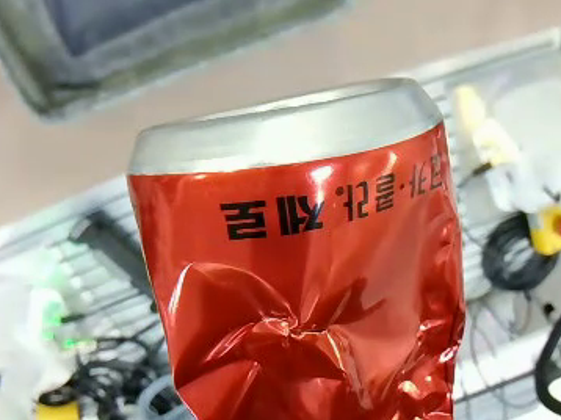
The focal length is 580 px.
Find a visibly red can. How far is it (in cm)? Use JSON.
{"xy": [298, 221], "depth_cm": 9.2}
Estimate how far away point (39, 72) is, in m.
0.451
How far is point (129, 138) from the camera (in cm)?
53.7
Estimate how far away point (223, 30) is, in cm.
48.2
